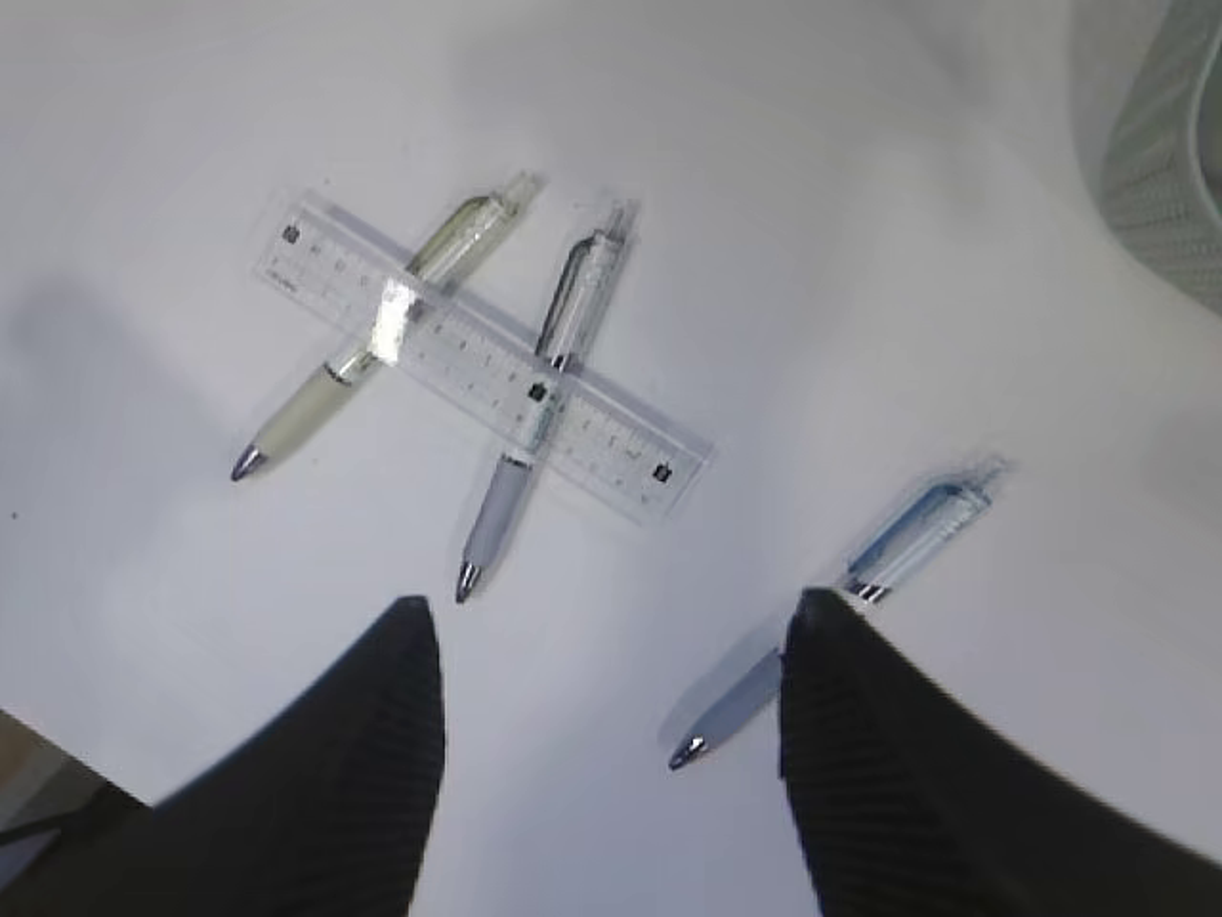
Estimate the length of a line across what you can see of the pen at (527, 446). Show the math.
Physical size ≈ 13.5 cm
Endpoints: (479, 583), (609, 218)
Size in the image = √((609 − 479)² + (583 − 218)²) = 387 px
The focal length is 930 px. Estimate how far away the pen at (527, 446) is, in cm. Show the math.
Depth = focal length × physical size ÷ size in the image = 930 × 13.5 ÷ 387 = 32.4 cm
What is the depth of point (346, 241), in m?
0.320
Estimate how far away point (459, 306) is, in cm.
32.1
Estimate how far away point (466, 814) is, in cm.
34.1
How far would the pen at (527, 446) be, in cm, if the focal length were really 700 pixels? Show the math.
Depth = focal length × physical size ÷ size in the image = 700 × 13.5 ÷ 387 = 24.4 cm
